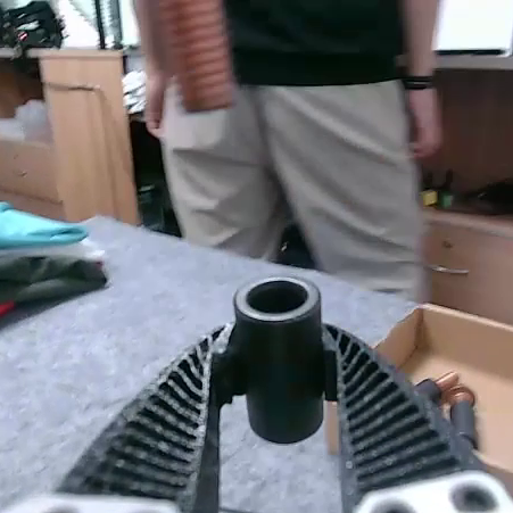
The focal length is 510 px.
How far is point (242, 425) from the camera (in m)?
0.331
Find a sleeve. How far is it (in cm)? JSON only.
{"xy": [276, 358], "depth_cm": 11.6}
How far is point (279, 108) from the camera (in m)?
0.739
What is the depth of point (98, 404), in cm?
34.9
